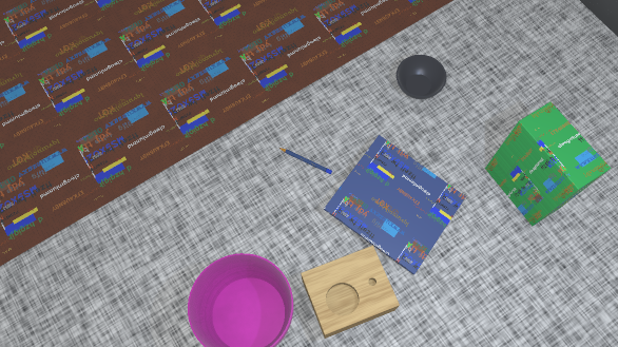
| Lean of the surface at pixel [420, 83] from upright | 90° |
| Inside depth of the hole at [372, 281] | 0.5 inches |
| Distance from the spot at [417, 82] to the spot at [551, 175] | 12.4 inches |
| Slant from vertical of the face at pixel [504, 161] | 0° |
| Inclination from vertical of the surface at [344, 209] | 81° |
